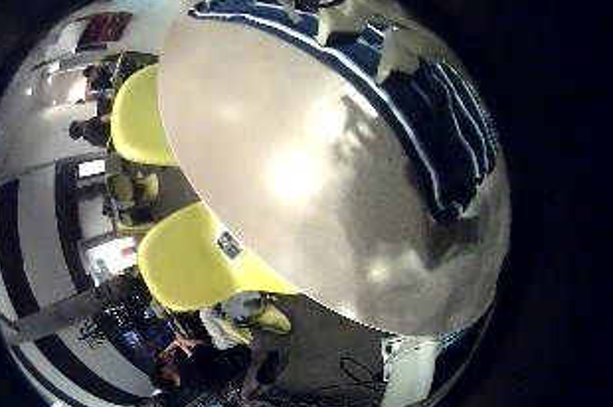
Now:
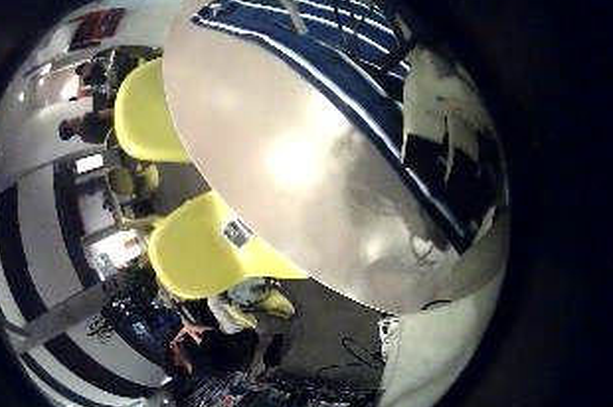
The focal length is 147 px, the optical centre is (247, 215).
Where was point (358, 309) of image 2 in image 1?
[359, 328]
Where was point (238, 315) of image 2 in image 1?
[231, 329]
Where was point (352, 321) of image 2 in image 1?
[353, 339]
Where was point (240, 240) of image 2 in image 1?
[233, 251]
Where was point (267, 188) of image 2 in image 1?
[247, 183]
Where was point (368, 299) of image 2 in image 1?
[370, 318]
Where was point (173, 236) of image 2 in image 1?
[163, 243]
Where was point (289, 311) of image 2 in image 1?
[285, 327]
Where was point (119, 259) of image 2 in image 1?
[115, 266]
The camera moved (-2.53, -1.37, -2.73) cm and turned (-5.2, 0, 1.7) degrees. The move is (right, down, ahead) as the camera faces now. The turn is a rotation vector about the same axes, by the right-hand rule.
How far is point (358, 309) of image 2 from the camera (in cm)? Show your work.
Match in image 1: (359, 328)
Lens distortion: too large to triangulate
Depth by eye: about 91.2 cm
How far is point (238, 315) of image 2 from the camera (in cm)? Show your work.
Match in image 1: (231, 329)
Lens distortion: too large to triangulate
Depth by eye: about 108.1 cm
